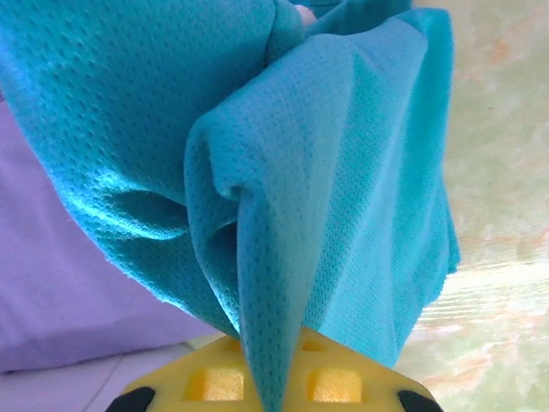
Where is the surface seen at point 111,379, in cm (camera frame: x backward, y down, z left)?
(-24.4, 11.4, 10.7)

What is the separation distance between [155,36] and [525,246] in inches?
10.69

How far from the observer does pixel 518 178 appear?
244 mm

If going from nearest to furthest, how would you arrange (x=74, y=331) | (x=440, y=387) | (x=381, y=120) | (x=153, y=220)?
(x=153, y=220)
(x=381, y=120)
(x=74, y=331)
(x=440, y=387)

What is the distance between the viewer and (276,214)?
0.069 metres

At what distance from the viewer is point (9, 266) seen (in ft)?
0.850

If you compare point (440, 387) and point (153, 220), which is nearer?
point (153, 220)

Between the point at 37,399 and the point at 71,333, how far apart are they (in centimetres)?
4.4

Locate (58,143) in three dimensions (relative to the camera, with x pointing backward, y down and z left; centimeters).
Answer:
(-7.3, -1.2, 4.2)

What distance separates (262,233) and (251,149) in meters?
0.015

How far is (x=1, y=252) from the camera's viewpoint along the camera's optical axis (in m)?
0.257

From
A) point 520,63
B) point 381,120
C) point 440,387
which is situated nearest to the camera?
point 381,120

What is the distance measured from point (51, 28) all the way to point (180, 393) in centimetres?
6.7

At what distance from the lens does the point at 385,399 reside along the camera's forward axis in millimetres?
61

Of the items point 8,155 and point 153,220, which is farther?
point 8,155

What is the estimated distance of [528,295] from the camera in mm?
263

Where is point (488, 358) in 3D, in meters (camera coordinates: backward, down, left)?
(-0.277, 0.112, -0.158)

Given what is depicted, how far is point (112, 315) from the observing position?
25.6 centimetres

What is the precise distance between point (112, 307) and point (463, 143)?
25.6 cm

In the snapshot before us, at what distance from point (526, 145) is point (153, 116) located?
246 millimetres

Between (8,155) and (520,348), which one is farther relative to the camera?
(520,348)

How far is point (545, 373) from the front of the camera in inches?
10.92

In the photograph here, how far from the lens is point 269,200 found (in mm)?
68
